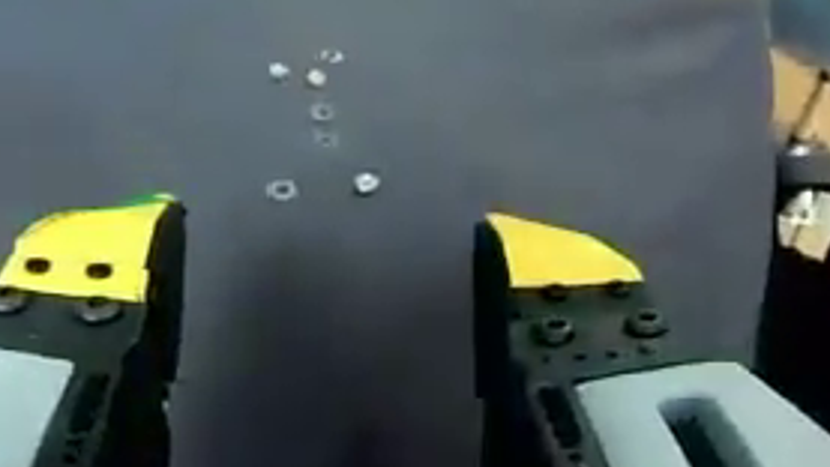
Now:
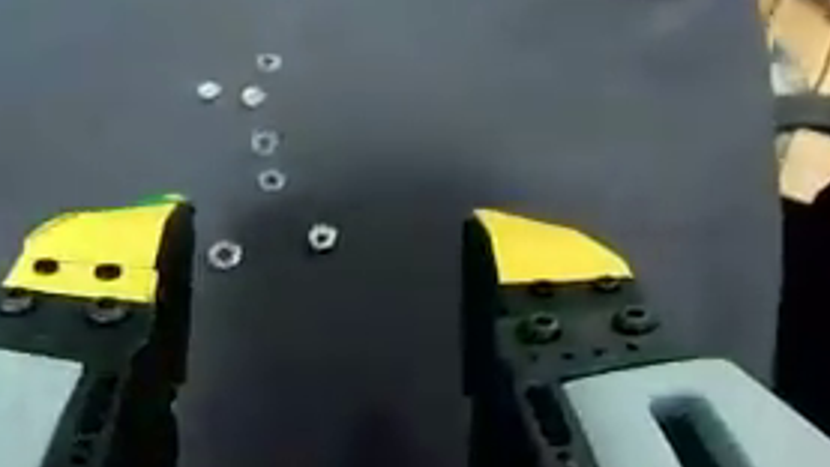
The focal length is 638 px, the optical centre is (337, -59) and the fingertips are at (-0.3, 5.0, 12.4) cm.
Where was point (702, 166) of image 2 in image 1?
[705, 192]
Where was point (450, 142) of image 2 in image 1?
[479, 156]
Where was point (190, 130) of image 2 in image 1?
[256, 103]
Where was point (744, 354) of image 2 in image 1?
[748, 365]
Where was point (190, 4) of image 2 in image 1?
[262, 12]
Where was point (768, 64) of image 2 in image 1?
[783, 118]
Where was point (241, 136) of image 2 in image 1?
[302, 107]
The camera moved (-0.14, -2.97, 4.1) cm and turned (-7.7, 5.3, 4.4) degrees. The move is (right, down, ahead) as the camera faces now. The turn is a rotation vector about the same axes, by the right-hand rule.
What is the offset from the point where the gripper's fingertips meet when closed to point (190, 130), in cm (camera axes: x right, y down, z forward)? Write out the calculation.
Same point in image 1: (256, 103)
Lens distortion: small
Without the rotation = (256, 103) rotated by (7.7, -5.3, -4.4) degrees = (207, 24)
Disparity in y = 24 - 130 = -106 px
Pixels from centre = 24 - (-59) = 83 px
Depth = (focal length * move down - pixels from centre * move ahead) / disparity = (638 * (-2.97) - 83 * 4.1) / (-106) = (-1894.86 - 340.3) / (-106) = -2235.16 / (-106) = 21.1 cm
Right of the camera: about -5.1 cm
Down from the camera: about 6.5 cm
From the fingertips = (right, down, depth) - fingertips = (-5.1, 6.5, 21.1) - (-0.3, 5.0, 12.4) = (-4.8, 1.5, 8.7) cm
Is that point where the fingertips would close? no
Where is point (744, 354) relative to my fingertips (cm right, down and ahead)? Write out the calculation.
Same point in image 1: (748, 365)
Lens distortion: too large to triangulate
Estimated depth: about 13.1 cm
Right of the camera: about 12.2 cm
Down from the camera: about 12.4 cm
From the fingertips = (right, down, depth) - fingertips = (12.2, 12.4, 13.1) - (-0.3, 5.0, 12.4) = (12.5, 7.4, 0.7) cm
Is that point where the fingertips would close? no
